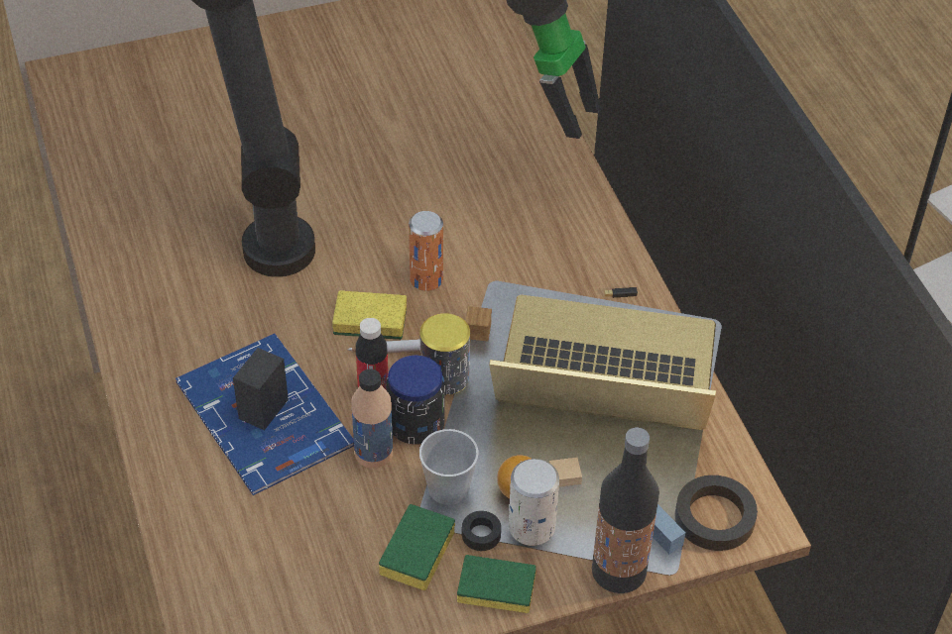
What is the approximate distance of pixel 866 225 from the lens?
255.6 centimetres

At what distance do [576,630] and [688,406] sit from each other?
101.8cm

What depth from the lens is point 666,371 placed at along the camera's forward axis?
2561 mm

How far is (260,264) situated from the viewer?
2681 millimetres

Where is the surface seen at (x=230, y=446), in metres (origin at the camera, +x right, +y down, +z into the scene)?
(-0.357, 0.188, 2.464)

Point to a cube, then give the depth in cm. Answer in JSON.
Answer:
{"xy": [479, 322], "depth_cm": 259.0}

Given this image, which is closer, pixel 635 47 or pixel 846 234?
pixel 846 234

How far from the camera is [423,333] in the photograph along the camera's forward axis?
247.8 centimetres

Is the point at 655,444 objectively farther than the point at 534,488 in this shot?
Yes

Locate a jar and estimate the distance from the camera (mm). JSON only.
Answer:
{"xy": [416, 398], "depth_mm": 2401}

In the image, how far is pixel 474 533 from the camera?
2.378m

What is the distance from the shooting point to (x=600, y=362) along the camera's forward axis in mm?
2573

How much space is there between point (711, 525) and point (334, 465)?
547 mm

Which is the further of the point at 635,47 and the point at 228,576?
the point at 635,47

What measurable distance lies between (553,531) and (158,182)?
3.133ft

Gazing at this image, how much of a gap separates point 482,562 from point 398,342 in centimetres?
42.2

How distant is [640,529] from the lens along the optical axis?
2.205 metres

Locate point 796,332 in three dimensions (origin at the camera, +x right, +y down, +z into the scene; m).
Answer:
(0.549, 0.026, 2.899)

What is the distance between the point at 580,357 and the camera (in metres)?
2.579
